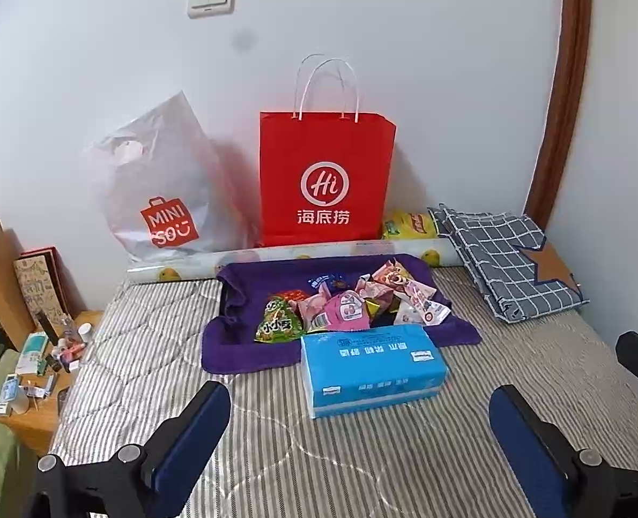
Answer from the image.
Q1. whats closer to the camera the surface at (557, 411) or the surface at (283, 261)
A1. The surface at (557, 411).

Q2. Guess how far the surface at (339, 474) is from the lens. Roughly is fine.
A2. 28 centimeters.

Q3. Give the depth of the surface at (432, 37) relative to the camera. Roughly is fine.
A3. 54 centimeters.

Q4. Say the depth of the surface at (126, 73). Roughly is fine.
A4. 50 centimeters.

